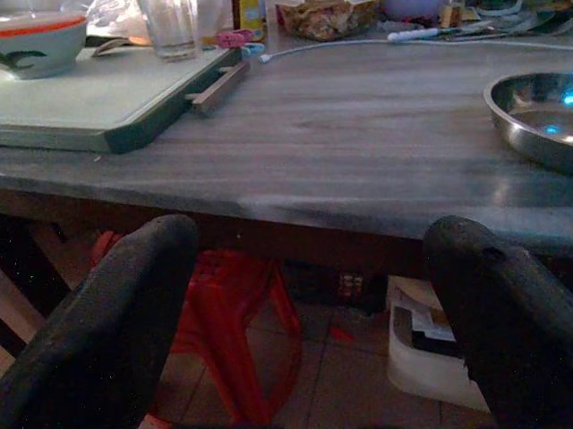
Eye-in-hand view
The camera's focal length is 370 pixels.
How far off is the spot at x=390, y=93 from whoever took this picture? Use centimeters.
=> Roughly 36.3 cm.
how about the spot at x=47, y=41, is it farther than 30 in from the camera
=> no
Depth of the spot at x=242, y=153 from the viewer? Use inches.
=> The depth is 11.2 in.
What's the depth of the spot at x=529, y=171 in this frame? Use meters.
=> It's roughly 0.239 m from the lens.
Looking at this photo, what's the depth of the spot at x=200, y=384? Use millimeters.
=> Depth: 849 mm.
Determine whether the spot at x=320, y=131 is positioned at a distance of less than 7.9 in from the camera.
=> no
